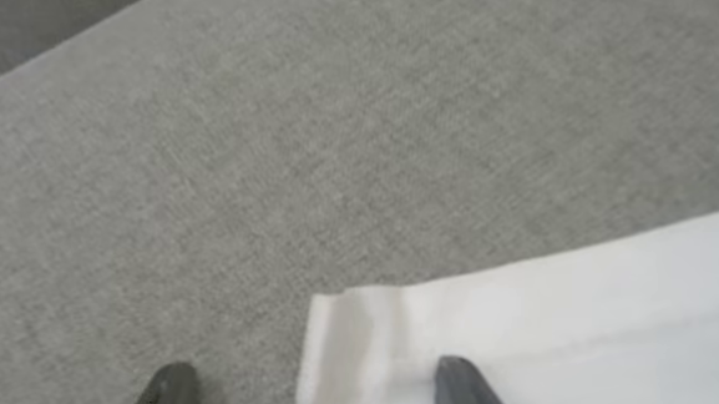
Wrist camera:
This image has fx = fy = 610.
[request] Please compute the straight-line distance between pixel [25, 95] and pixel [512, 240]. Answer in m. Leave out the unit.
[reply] 0.107
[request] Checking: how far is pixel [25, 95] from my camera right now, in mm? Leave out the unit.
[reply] 134
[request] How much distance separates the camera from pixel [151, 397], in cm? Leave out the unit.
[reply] 8.8
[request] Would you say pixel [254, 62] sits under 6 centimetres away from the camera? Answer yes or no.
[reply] no
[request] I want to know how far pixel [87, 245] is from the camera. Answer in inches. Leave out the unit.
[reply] 4.4
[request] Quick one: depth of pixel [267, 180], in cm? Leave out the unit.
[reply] 11.7
